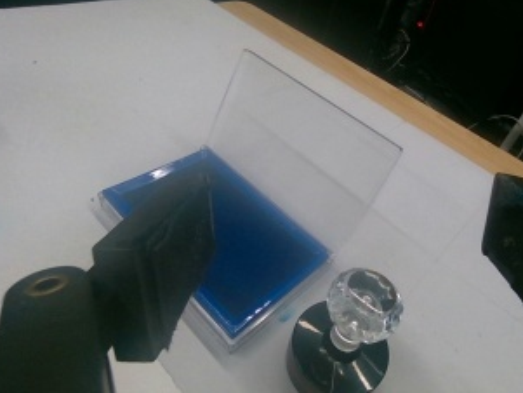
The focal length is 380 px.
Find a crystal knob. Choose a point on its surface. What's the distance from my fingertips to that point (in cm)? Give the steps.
Where the fingertips would meet: pixel (348, 206), depth ≈ 11.2 cm
Crystal knob: pixel (364, 299), depth ≈ 16.4 cm
Ahead = object depth − fingertip depth = 16.4 − 11.2 = 5.2 cm
Right of the fingertips ≈ 1.1 cm
Down from the fingertips ≈ 4.4 cm
Straight-line distance = √(ahead² + right² + down²) = √(5.2² + 1.1² + 4.4²) = 6.9 cm
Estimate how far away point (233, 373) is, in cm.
19.8
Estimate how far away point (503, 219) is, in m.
0.09
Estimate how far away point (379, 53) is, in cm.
184.1
